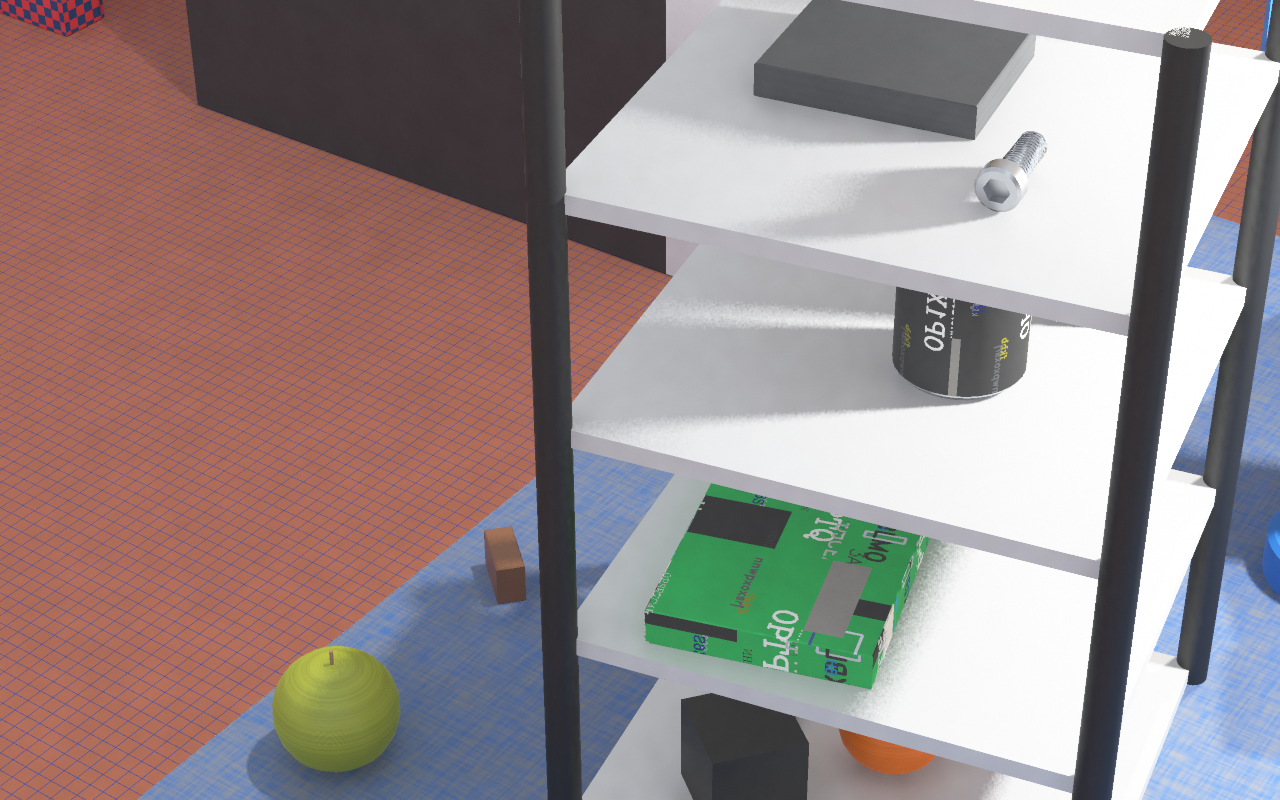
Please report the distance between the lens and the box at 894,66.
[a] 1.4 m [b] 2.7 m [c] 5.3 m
a
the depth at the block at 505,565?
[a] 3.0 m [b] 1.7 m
b
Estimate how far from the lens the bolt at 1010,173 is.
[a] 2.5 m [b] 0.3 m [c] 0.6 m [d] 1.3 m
d
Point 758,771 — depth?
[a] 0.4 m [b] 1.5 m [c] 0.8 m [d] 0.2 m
b
